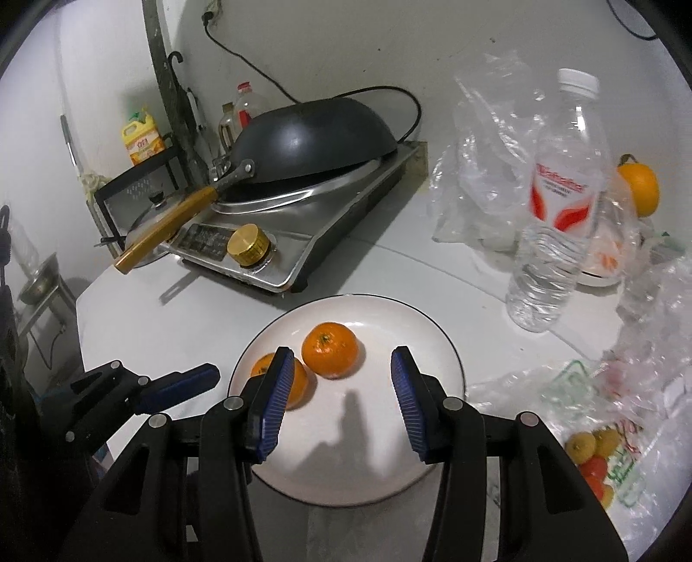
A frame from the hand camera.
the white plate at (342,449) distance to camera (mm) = 160
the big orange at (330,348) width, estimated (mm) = 42
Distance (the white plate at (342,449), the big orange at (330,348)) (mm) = 76
